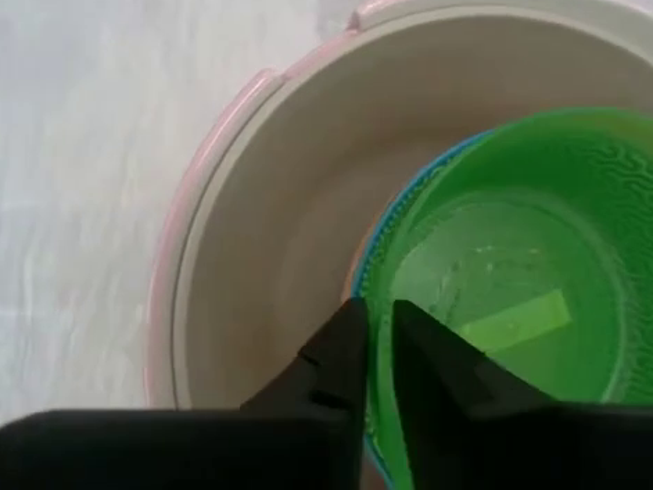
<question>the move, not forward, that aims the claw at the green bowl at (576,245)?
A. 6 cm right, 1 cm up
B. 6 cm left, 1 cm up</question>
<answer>A. 6 cm right, 1 cm up</answer>
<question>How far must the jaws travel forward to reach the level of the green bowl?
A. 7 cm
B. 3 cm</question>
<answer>B. 3 cm</answer>
